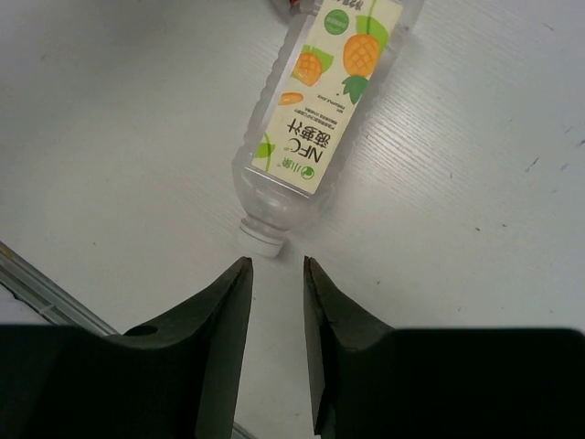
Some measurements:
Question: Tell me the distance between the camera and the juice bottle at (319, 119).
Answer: 247 millimeters.

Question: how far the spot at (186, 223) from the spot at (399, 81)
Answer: 240 millimeters.

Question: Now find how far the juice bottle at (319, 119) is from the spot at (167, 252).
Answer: 215 millimeters.

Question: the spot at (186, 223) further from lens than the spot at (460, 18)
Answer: Yes.

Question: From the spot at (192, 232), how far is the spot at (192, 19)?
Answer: 204 millimeters.

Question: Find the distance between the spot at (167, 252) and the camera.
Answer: 367 millimeters.

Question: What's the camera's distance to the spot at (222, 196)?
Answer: 351 millimeters.

